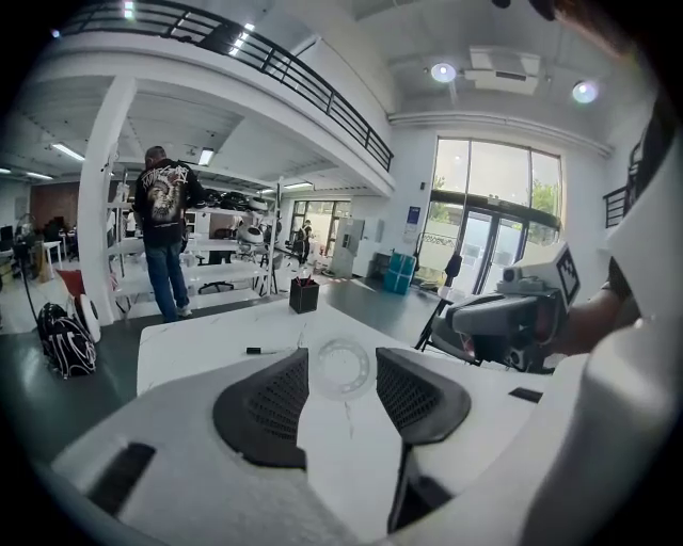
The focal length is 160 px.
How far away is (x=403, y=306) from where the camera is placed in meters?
2.90

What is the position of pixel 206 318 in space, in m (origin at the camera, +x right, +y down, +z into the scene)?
(-0.465, 0.165, 0.449)

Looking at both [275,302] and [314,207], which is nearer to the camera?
[275,302]

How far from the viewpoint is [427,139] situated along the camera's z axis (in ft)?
11.46

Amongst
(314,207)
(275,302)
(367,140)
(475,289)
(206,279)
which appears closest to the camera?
(275,302)

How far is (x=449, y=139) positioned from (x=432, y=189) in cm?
169.2

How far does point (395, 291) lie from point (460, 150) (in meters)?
4.31

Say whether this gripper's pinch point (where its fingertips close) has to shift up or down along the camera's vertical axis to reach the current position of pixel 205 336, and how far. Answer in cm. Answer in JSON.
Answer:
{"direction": "down", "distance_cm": 14.2}

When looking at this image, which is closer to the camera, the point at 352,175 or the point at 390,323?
the point at 390,323

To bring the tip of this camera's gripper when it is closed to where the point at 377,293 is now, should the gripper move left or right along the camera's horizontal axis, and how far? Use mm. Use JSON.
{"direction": "right", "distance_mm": 768}

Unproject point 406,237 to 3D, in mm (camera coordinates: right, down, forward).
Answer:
(1774, -921, 4195)

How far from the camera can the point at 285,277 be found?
12.519 feet

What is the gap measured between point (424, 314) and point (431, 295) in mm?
1344

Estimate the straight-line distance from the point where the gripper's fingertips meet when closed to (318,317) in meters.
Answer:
0.55

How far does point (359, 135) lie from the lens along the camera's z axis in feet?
9.58

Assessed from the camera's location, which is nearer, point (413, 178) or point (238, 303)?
point (238, 303)

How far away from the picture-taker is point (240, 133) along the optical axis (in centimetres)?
204.2

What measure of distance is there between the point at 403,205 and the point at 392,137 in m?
2.31

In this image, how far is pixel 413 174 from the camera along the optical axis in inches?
152.76

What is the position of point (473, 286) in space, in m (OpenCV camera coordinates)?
(3.441, 0.408, 3.513)

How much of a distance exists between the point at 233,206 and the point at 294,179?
337.8 cm

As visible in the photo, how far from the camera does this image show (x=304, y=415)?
9.77 inches

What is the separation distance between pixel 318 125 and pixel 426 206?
325.2cm

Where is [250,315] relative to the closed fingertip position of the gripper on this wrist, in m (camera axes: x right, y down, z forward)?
(-0.346, 0.112, 0.432)

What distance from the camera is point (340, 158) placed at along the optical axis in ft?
8.12

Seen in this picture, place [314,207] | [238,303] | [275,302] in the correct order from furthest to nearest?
1. [314,207]
2. [238,303]
3. [275,302]

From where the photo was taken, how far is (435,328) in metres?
1.05
